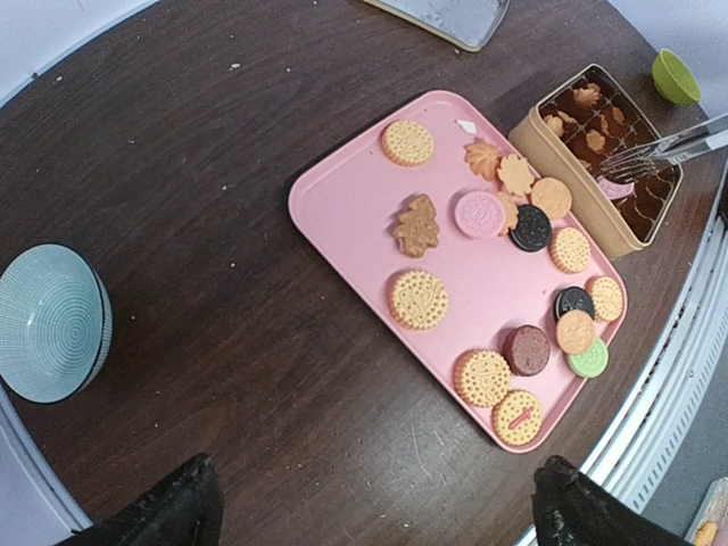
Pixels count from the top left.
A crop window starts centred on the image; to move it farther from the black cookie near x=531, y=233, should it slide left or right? left
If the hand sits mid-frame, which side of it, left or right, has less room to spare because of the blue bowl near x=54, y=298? left
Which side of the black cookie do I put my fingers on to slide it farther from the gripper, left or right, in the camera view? left
